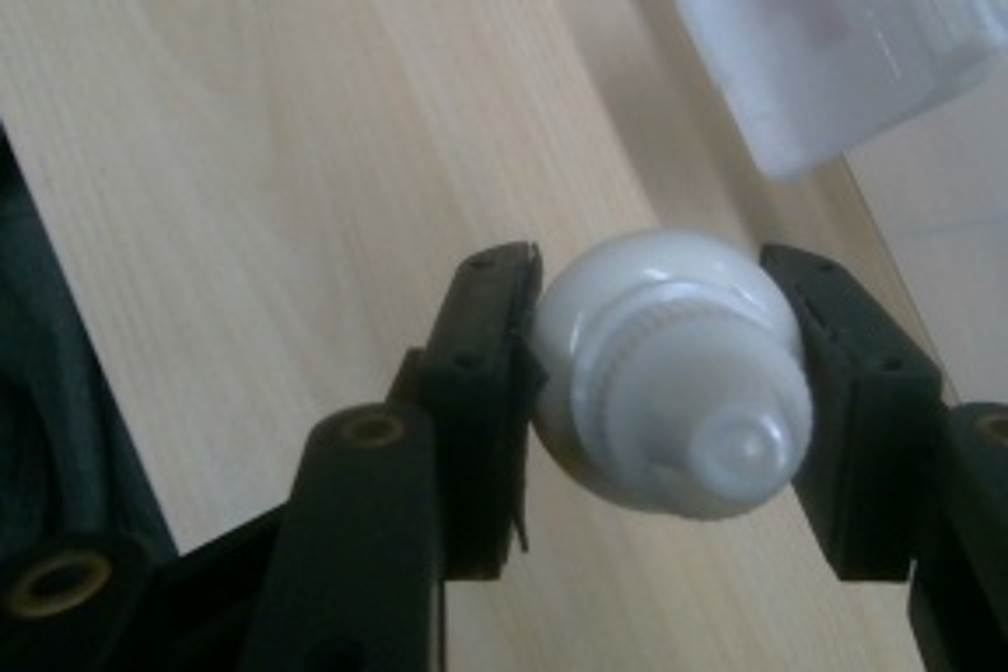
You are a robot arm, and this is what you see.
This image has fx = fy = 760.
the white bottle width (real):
0.027 metres.
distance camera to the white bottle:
0.071 metres.
